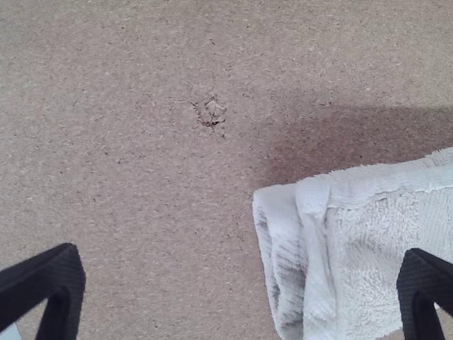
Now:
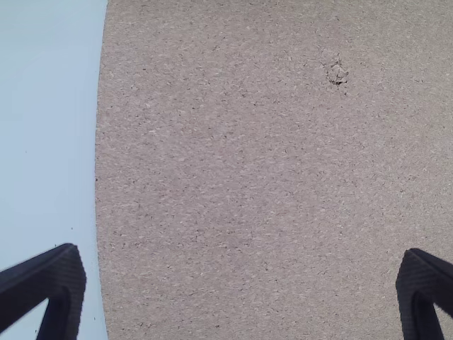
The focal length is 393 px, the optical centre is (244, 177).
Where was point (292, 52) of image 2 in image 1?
[156, 95]
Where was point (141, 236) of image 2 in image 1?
hidden
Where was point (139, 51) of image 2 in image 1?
[9, 116]
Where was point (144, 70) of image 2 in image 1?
[15, 135]
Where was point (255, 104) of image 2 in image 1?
[119, 162]
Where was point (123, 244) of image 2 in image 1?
hidden
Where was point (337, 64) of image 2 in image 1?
[213, 99]
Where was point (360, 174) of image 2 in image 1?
[247, 227]
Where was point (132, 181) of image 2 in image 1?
[23, 247]
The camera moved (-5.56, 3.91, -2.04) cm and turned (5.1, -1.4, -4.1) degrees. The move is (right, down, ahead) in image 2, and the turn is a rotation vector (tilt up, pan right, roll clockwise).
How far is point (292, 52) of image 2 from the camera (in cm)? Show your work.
Match in image 1: (156, 95)
Lens distortion: too large to triangulate
Estimated depth: about 18.6 cm
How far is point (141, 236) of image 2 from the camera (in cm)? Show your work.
Match in image 1: hidden, so can't triangulate
Estimated depth: about 18.2 cm
